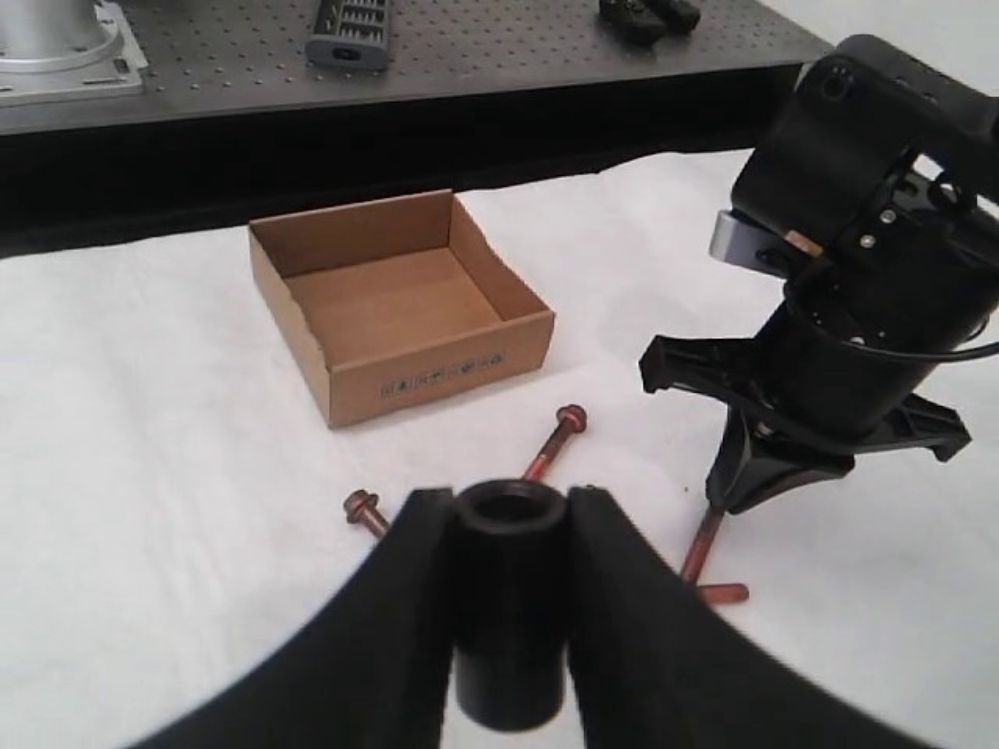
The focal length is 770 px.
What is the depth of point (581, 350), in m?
0.534
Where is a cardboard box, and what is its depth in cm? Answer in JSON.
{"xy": [400, 312], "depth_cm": 53.1}
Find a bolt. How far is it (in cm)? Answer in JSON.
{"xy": [359, 506], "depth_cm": 39.8}
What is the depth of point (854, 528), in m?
0.455
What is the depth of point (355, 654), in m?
0.073
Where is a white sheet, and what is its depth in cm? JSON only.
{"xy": [175, 475], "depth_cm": 41.2}
